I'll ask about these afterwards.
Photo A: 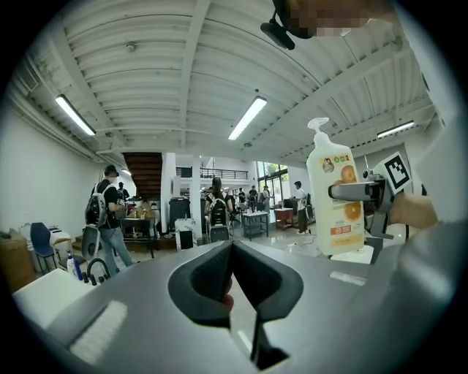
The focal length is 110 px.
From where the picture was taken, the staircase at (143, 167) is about 3.09 meters away.
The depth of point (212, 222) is 1.80 meters.
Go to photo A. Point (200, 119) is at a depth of 2.03 meters.
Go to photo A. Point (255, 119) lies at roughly 2.14 meters from the camera.
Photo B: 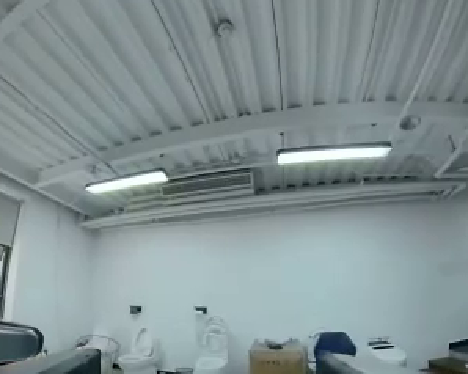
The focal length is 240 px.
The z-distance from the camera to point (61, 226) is 3.36 meters.
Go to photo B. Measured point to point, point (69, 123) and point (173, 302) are 2.82 meters apart.
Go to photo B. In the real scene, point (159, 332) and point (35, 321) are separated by 1.94 meters, point to point.
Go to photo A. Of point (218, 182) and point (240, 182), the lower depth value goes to point (218, 182).
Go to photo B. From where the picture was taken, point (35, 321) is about 2.38 meters away.
